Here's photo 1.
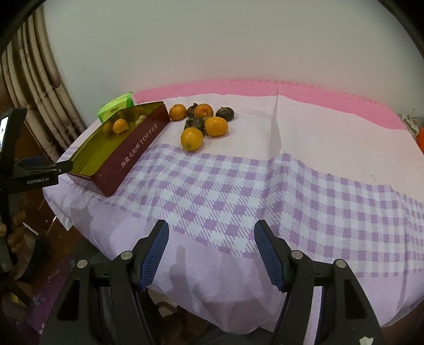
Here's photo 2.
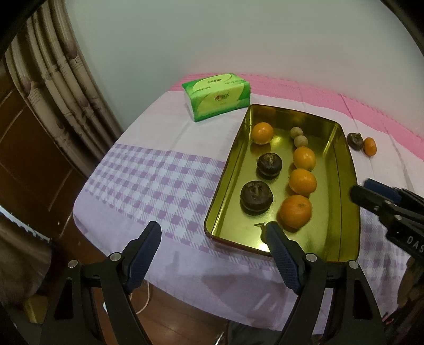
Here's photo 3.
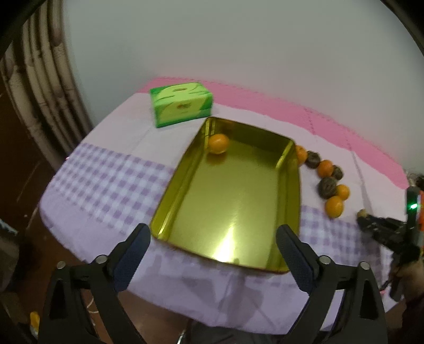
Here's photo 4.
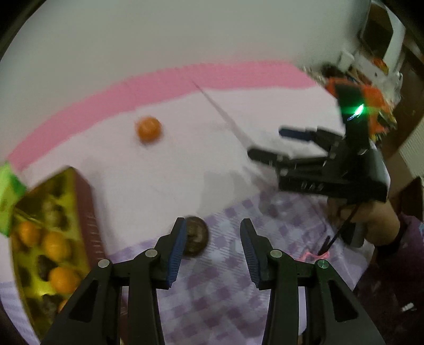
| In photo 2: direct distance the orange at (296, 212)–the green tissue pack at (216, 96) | 0.256 m |
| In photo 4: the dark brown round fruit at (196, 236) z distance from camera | 0.154 m |
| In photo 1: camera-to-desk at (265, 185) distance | 0.193 m |
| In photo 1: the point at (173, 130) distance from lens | 0.314 m |
